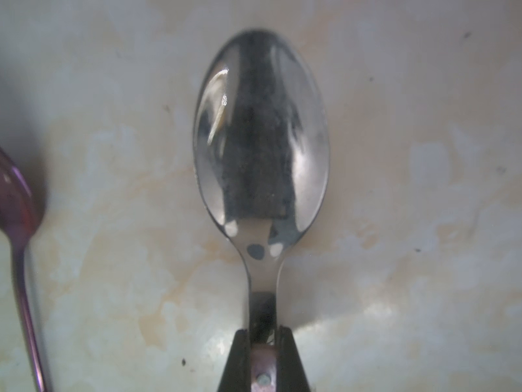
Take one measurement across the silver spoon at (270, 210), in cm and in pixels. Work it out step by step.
True size ≈ 4.0 cm
Opposite edges: (207, 210), (318, 210)
Size in the image = 318 − 207 = 111 px
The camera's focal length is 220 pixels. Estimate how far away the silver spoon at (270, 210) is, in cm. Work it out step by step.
Depth = focal length × true size / size in the image = 220 × 4.0 / 111 = 7.9 cm
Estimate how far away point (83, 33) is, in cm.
7.9
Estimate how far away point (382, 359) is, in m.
0.097
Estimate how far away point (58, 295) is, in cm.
10.7
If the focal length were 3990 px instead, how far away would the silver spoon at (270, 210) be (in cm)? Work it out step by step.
Depth = focal length × true size / size in the image = 3990 × 4.0 / 111 = 143.8 cm
